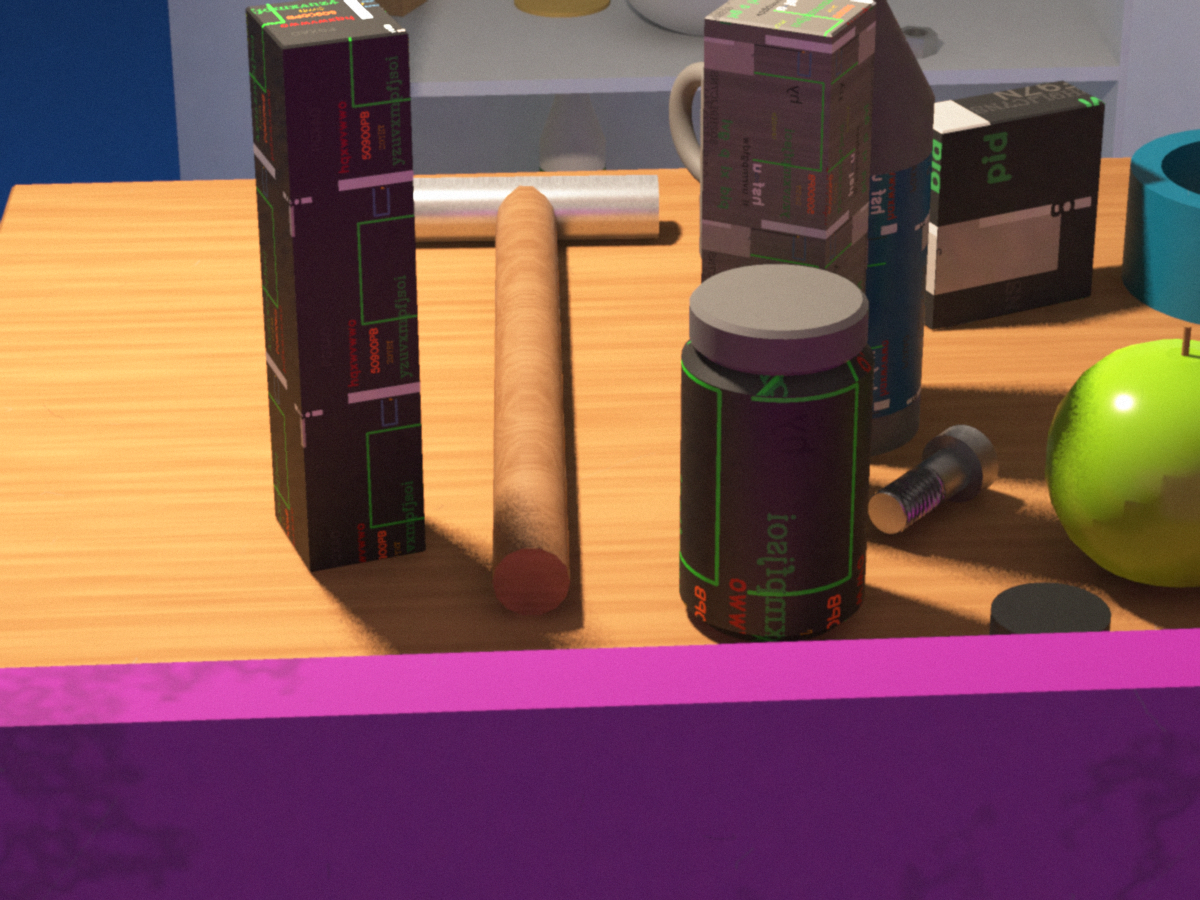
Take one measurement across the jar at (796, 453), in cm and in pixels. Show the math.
Physical size ≈ 5.9 cm
Endpoints: (680, 452), (870, 455)
Apparent size = sqrt((870 - 680)^2 + (455 - 452)^2) = 190 px
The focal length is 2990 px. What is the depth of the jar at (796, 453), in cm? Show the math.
Distance = focal length * physical size / apparent size = 2990 * 5.9 / 190 = 92.8 cm
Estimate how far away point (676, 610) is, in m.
0.969
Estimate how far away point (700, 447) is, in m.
0.926
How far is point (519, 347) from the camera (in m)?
1.094
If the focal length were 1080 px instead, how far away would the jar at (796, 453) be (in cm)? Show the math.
Distance = focal length * physical size / apparent size = 1080 * 5.9 / 190 = 33.5 cm
